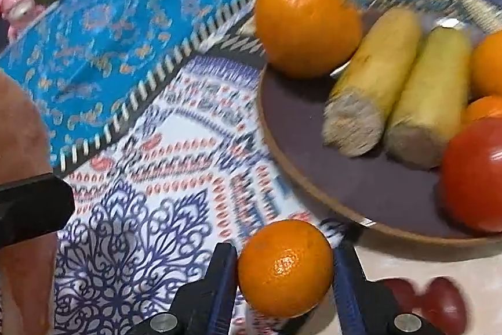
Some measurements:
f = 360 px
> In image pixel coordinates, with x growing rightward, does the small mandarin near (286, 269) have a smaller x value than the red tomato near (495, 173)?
Yes
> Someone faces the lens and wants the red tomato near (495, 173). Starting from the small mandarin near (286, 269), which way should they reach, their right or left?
Left
